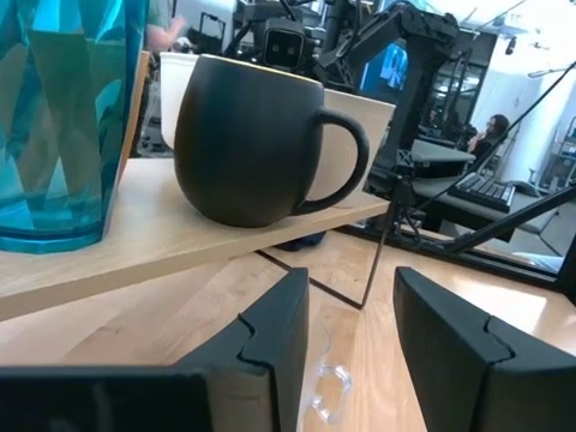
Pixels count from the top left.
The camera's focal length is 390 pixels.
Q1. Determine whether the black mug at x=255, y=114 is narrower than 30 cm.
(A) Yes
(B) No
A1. (A) Yes

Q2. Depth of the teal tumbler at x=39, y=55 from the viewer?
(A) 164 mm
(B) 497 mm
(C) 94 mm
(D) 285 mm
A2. (A) 164 mm

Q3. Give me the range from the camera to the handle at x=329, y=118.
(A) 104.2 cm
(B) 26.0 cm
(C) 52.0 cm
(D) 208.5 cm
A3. (B) 26.0 cm

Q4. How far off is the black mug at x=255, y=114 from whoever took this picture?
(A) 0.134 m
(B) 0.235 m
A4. (B) 0.235 m

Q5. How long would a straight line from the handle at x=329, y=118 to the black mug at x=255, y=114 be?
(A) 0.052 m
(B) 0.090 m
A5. (A) 0.052 m

